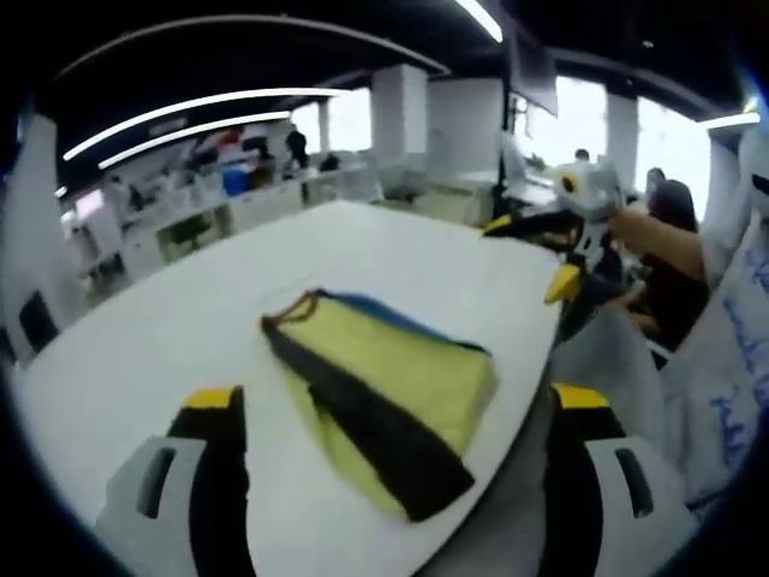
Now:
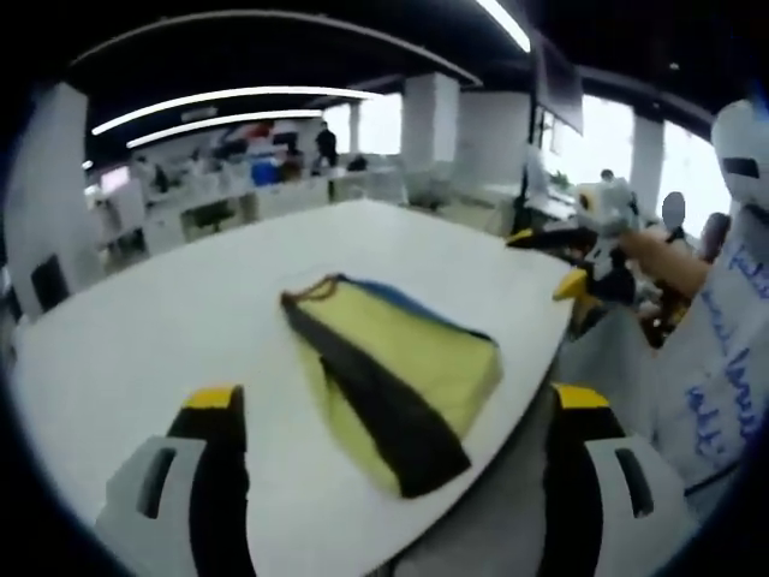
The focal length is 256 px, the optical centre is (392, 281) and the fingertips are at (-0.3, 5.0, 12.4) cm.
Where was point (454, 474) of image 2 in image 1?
[459, 493]
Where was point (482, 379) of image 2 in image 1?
[477, 393]
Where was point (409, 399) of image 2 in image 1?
[404, 422]
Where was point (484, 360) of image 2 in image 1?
[478, 372]
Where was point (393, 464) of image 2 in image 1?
[396, 491]
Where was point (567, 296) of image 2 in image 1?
[560, 297]
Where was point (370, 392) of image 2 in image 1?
[365, 421]
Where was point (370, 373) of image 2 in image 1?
[362, 398]
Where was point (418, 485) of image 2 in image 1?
[423, 508]
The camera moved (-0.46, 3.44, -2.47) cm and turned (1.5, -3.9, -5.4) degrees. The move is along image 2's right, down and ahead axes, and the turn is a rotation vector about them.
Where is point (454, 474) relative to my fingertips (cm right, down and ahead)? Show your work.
Same point in image 1: (459, 493)
Lens distortion: too large to triangulate
Depth ≈ 21.9 cm
Right of the camera ≈ 6.9 cm
Down from the camera ≈ 21.6 cm
From the fingertips = (right, down, depth) − fingertips = (6.9, 21.6, 21.9) − (-0.3, 5.0, 12.4) = (7.2, 16.6, 9.5) cm
Between the fingers? no
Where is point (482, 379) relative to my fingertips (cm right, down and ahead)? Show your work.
Same point in image 1: (477, 393)
Lens distortion: too large to triangulate
Depth ≈ 32.3 cm
Right of the camera ≈ 12.5 cm
Down from the camera ≈ 13.7 cm
From the fingertips = (right, down, depth) − fingertips = (12.5, 13.7, 32.3) − (-0.3, 5.0, 12.4) = (12.8, 8.7, 19.9) cm
Between the fingers? no
